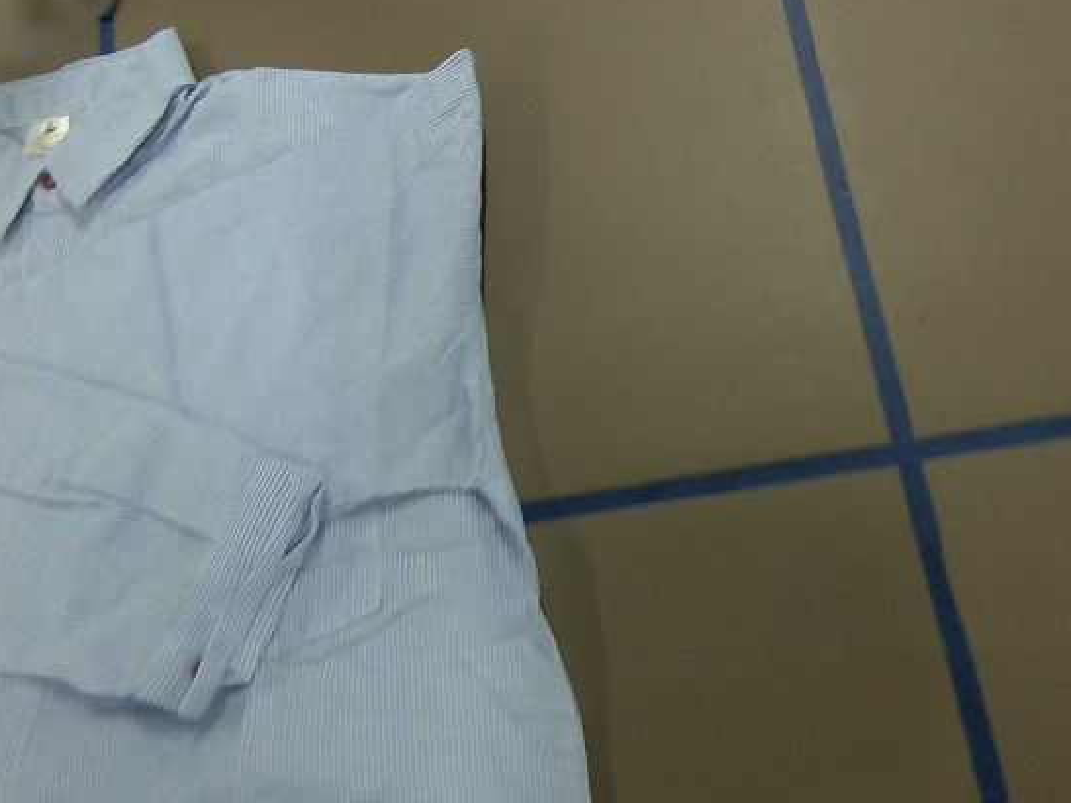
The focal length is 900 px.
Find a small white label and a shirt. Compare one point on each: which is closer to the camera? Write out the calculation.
Small white label: pixel (47, 132), depth ≈ 53.3 cm
Shirt: pixel (247, 576), depth ≈ 40.6 cm
Depths: 40.6 < 53.3
Closer: shirt
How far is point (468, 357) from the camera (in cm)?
41.8
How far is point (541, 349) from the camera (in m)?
0.43
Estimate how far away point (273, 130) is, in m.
0.50
